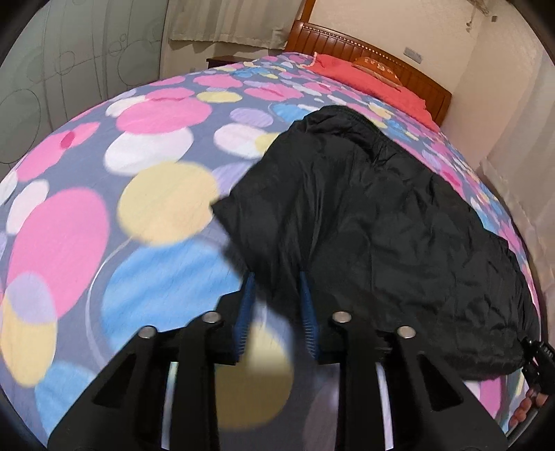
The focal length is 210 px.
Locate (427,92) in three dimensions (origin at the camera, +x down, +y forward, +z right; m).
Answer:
(-1.092, 1.185, 1.219)

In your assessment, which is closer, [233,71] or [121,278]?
[121,278]

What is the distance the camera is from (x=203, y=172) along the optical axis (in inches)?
8.59

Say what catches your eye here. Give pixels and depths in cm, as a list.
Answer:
- dotted bedspread (156, 207): 17.3 cm

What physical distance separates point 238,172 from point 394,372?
0.23m

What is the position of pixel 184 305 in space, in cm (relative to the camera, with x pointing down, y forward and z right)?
(5.5, 13.0, -6.5)

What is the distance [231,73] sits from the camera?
58.3 centimetres

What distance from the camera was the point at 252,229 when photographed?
0.13m

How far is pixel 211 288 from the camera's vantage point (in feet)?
0.47

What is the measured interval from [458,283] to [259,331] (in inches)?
7.69

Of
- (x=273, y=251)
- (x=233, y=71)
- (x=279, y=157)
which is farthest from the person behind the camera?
(x=233, y=71)

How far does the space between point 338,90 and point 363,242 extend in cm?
93.1

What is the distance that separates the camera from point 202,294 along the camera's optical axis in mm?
140

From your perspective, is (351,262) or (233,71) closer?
(351,262)

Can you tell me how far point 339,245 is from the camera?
153 millimetres

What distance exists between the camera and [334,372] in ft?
0.41

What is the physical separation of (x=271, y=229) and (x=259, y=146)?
0.19m

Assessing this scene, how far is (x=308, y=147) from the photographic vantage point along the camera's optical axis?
189mm
